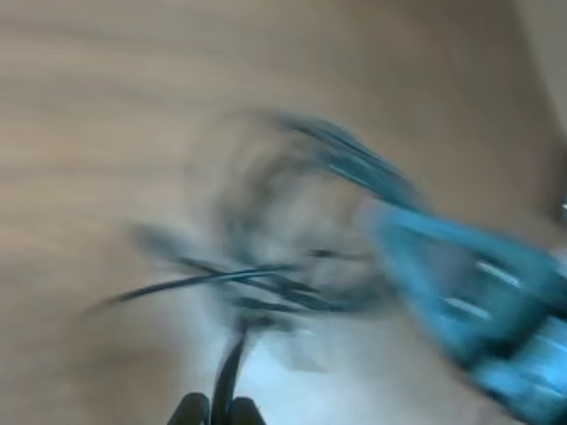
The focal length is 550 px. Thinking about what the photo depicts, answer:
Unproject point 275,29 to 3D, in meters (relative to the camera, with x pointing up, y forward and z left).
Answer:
(0.173, 0.525, 0.009)

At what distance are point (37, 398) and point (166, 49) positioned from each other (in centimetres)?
27.6

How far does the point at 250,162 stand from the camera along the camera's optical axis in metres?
0.454

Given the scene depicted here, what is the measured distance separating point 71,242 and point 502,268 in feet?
0.803

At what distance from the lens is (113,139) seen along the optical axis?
0.377 meters

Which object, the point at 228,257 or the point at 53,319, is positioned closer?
the point at 53,319

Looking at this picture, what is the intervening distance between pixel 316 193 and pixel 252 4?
0.187 metres

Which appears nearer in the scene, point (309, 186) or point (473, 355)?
point (473, 355)

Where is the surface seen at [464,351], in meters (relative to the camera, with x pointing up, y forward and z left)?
(-0.061, 0.245, -0.078)

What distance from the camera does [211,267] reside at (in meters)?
0.399

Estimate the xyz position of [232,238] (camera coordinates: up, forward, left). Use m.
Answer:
(-0.020, 0.419, 0.040)

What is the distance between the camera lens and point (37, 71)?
35.3cm

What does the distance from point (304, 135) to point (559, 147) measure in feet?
1.755

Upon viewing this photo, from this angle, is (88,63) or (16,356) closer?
(16,356)

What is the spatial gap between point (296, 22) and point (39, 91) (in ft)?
0.930

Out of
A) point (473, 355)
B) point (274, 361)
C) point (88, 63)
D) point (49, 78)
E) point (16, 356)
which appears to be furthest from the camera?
point (274, 361)

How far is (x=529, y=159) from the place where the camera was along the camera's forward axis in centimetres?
79.2

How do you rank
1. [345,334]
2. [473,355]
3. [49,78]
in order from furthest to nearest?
[345,334]
[49,78]
[473,355]

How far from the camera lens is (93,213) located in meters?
0.351

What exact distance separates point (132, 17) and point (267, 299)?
24.3cm

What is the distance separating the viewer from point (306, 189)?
489mm

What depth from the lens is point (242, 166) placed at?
1.467ft

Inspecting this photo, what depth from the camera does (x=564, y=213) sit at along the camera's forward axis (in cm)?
81.0
